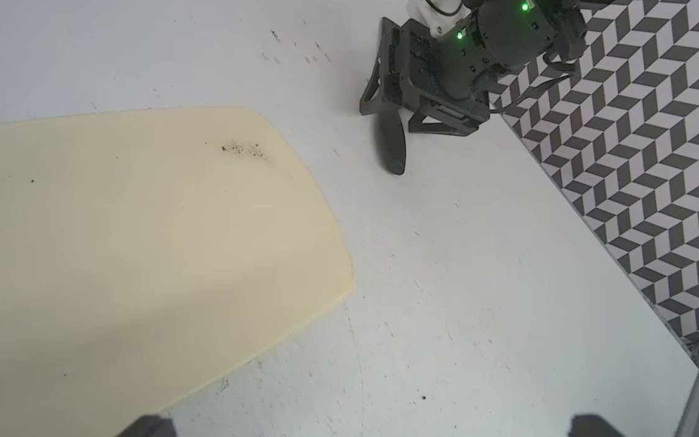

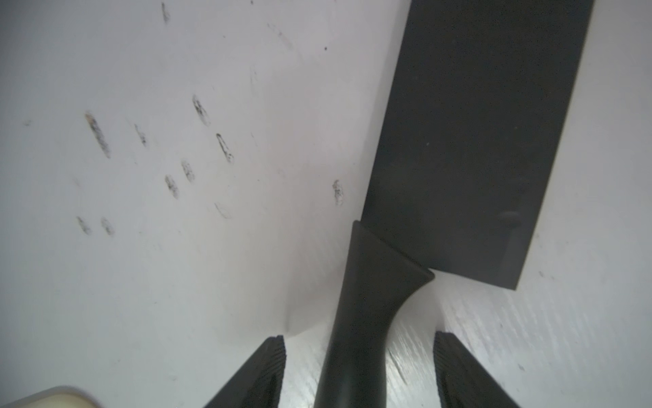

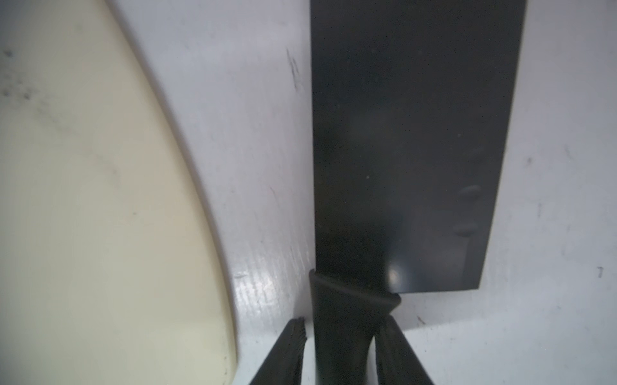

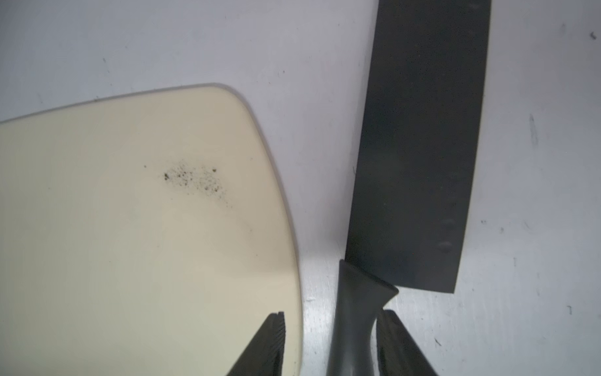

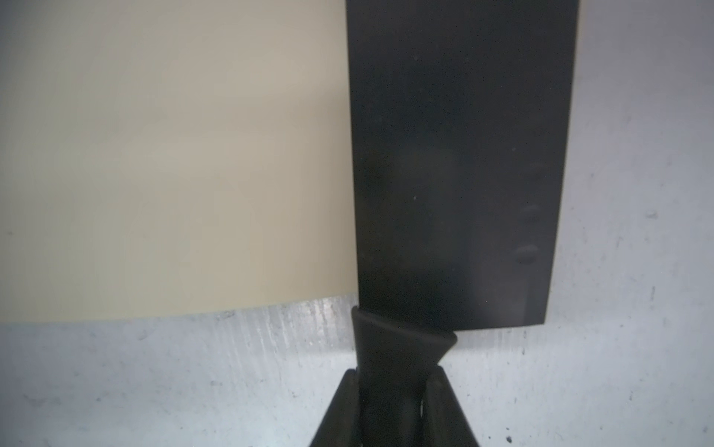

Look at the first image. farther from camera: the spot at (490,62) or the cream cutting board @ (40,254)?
spot at (490,62)
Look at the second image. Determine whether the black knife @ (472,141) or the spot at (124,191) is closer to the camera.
black knife @ (472,141)
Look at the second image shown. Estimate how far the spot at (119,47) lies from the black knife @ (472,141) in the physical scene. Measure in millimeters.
167
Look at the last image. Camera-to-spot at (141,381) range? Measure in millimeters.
118
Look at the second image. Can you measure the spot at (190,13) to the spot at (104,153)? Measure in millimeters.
76
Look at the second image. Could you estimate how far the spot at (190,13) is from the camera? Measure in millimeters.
106
